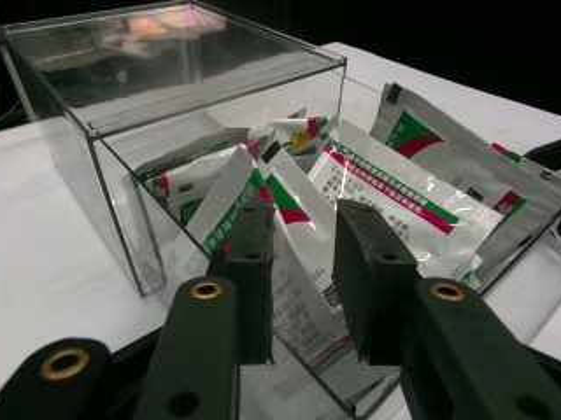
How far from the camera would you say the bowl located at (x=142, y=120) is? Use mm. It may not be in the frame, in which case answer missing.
missing
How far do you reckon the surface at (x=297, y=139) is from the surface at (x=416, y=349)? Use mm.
~180 mm
